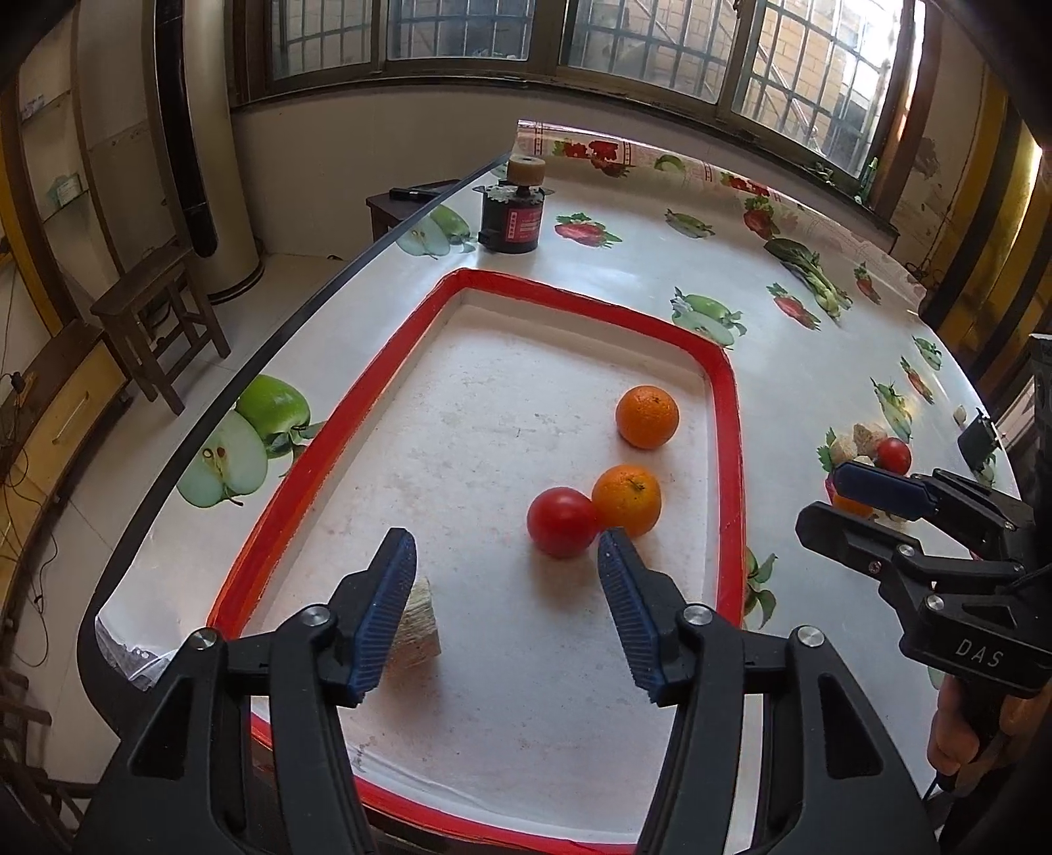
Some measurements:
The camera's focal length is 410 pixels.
Q1. Depth estimate for the red label, please.
A1. ~33.6cm

Q2. For my lab report, what is the width of the red tomato seen at column 560, row 521?
A2. ~3.2cm

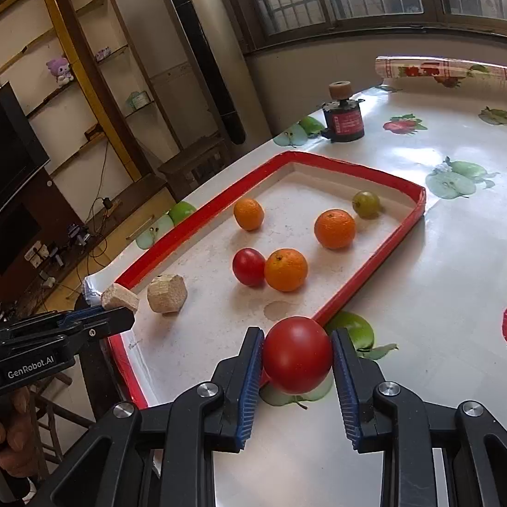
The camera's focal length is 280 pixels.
Q3. Depth estimate for the tray, please.
A3. ~22.4cm

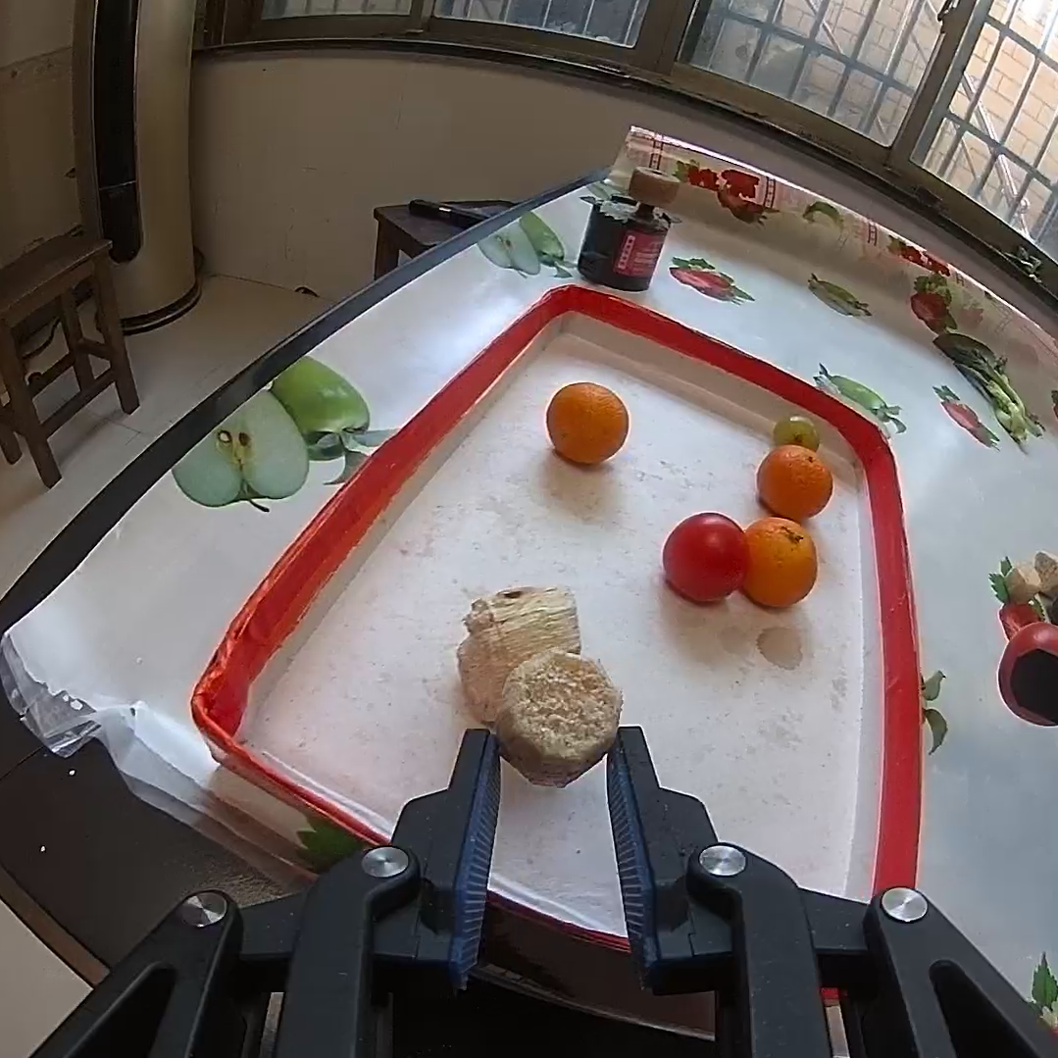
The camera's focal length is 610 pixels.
Q4. Depth estimate for the red tomato seen at column 703, row 551, please.
A4. ~20.8cm

